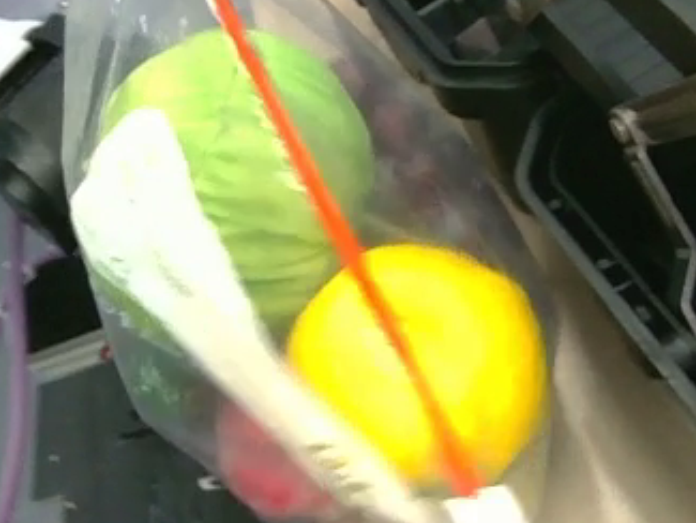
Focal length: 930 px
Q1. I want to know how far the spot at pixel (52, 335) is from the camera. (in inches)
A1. 19

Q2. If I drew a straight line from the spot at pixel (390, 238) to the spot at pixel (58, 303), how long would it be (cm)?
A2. 29

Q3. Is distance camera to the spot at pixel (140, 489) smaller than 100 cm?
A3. Yes

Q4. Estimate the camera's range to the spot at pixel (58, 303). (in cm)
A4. 51

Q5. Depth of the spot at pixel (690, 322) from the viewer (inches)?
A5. 10

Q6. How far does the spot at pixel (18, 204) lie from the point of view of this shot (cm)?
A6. 39

